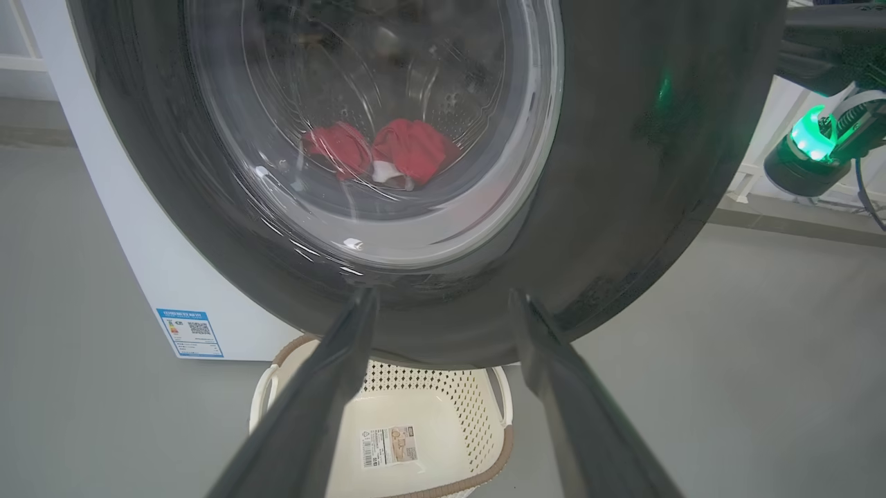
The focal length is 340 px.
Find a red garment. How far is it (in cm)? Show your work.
Pixel: (336, 140)
Edge pixels: (317, 128), (367, 170)
Size in pixels = sqrt((367 - 317)^2 + (170 - 128)^2) = 65 px
Physical size ≈ 8.1 cm
Depth = focal length * physical size / size in pixels = 340 * 8.1 / 65 = 42.4 cm
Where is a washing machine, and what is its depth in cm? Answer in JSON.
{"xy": [444, 151], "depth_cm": 45.1}
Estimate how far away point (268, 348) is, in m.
0.55
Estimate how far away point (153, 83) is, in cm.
28.5
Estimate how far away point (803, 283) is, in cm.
116.0
